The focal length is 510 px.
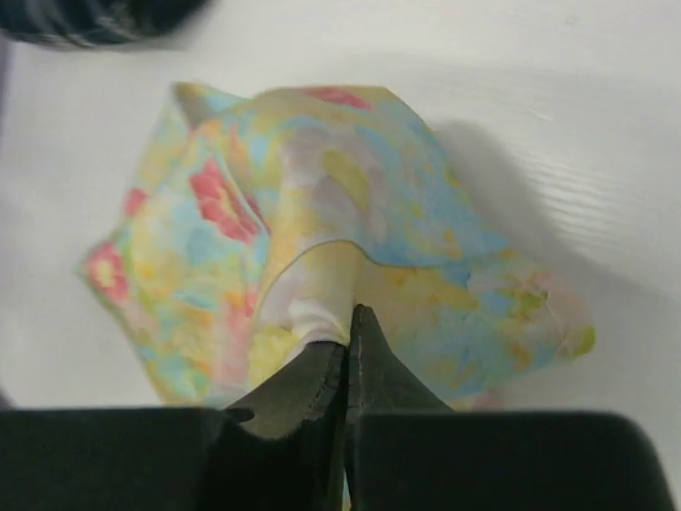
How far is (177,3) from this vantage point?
408mm

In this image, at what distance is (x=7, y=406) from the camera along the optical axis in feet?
2.084

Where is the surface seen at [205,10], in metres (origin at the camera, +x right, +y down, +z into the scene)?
(-0.111, -0.201, 0.422)

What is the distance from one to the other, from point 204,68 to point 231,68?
0.034m

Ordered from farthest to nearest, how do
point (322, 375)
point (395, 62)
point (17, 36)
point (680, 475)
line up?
point (17, 36) → point (395, 62) → point (680, 475) → point (322, 375)

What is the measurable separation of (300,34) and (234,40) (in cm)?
6.8

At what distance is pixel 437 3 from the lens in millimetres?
298

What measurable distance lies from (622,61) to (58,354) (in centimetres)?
58.2

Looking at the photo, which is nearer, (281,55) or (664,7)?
(664,7)

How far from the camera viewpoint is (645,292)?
9.15 inches

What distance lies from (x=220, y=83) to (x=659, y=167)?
1.050 feet

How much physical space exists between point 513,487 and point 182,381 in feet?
1.081

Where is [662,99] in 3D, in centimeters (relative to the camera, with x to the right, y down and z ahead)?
(15.1, -7.3, 22.9)

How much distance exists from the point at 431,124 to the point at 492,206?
0.063 metres

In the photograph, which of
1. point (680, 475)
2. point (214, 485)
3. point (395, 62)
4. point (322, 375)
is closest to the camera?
point (214, 485)

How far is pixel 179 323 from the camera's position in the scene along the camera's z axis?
31.7cm

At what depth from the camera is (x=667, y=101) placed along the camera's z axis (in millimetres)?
227

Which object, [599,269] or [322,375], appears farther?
[599,269]

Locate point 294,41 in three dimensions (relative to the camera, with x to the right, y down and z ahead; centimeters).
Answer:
(-3.3, -15.3, 36.5)

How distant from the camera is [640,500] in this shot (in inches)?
1.15

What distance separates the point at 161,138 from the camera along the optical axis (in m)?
0.451

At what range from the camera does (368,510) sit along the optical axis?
0.030 m

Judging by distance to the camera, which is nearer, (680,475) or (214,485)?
(214,485)
